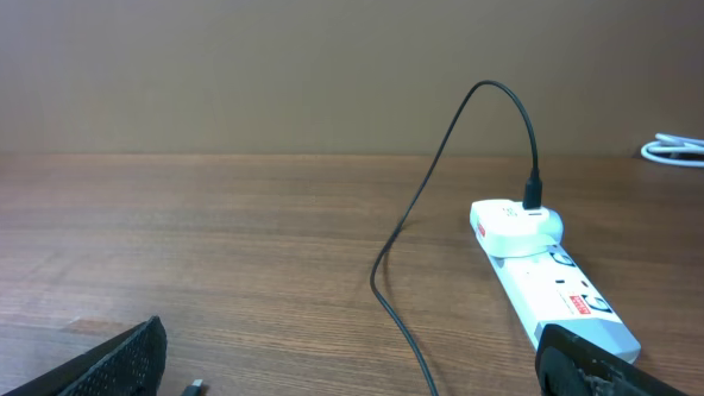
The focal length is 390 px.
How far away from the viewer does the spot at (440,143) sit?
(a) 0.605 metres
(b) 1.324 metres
a
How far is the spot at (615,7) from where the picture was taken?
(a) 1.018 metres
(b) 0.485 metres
b
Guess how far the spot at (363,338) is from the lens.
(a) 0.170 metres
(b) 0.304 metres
b
